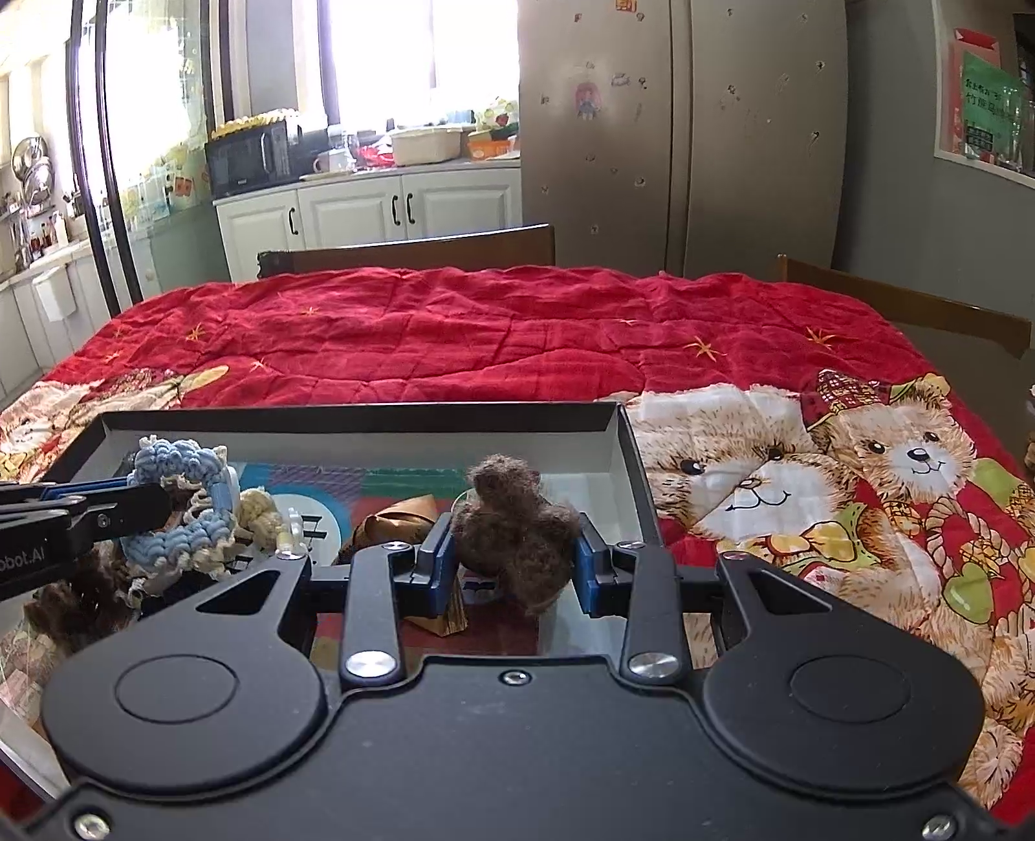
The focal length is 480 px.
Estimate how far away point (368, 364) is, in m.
0.34
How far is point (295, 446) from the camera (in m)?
0.23
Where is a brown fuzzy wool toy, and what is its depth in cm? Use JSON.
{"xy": [515, 538], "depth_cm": 12.2}
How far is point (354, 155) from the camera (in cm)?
164.9
